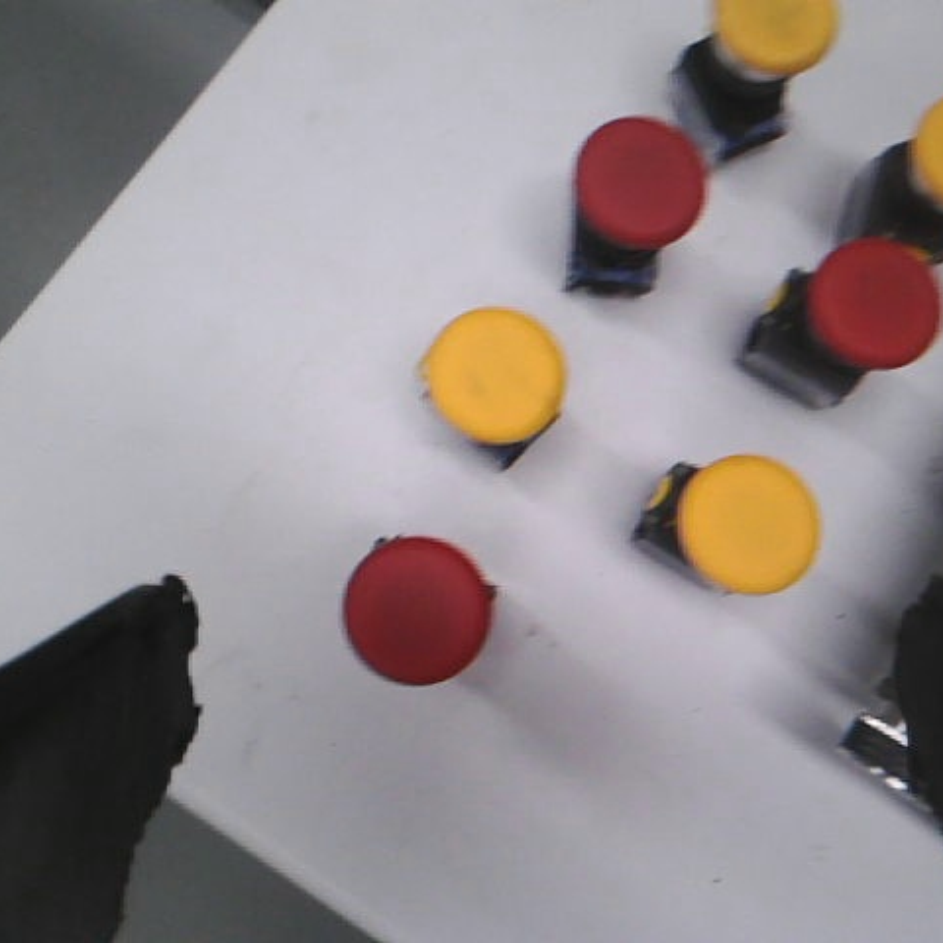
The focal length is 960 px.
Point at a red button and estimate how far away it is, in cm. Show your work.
Location: (419, 600)
Endpoints: (353, 578), (483, 643)
Size in the image = √((483 - 353)² + (643 - 578)²) = 145 px
True size ≈ 3.7 cm
Depth = focal length × true size / size in the image = 960 × 3.7 / 145 = 24.5 cm
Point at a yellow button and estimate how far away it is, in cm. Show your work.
Location: (492, 368)
Endpoints: (447, 326), (547, 426)
Size in the image = √((547 - 447)² + (426 - 326)²) = 141 px
True size ≈ 3.8 cm
Depth = focal length × true size / size in the image = 960 × 3.8 / 141 = 25.9 cm
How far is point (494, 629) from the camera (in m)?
0.321
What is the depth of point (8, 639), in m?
0.307
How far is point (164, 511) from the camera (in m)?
0.317
